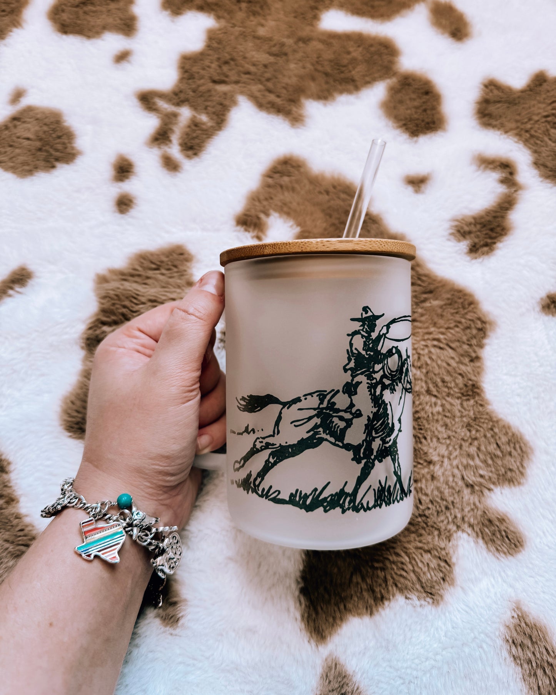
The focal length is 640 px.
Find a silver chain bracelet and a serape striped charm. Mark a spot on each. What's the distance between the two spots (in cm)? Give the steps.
Silver chain bracelet: at (118, 530), depth: about 30.0 cm
Serape striped charm: at (101, 540), depth: about 29.5 cm
Difference across the image: about 0.8 cm
Depth difference = 30.0 - 29.5 = 0.5 cm
Total distance = sqrt(difference across the image^2 + depth difference^2) = sqrt(0.8^2 + 0.5^2) = 0.9 cm
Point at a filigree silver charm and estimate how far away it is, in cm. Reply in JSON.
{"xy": [169, 555], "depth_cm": 31.1}
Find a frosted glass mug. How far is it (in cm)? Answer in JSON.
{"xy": [320, 391], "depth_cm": 26.7}
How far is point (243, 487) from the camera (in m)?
0.288
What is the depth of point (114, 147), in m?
0.378
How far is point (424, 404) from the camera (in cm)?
35.2
